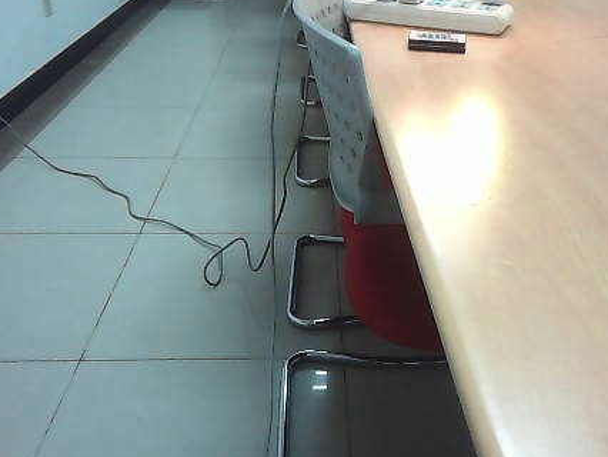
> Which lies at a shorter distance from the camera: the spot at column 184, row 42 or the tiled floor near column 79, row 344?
The tiled floor near column 79, row 344
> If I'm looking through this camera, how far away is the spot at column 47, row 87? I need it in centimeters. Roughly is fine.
Around 335 cm
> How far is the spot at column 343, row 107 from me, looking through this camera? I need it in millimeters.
Around 738 mm
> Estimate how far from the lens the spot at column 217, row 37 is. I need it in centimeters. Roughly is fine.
Around 429 cm
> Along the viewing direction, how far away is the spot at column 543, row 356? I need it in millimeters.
Around 329 mm
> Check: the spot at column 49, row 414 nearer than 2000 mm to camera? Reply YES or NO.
YES
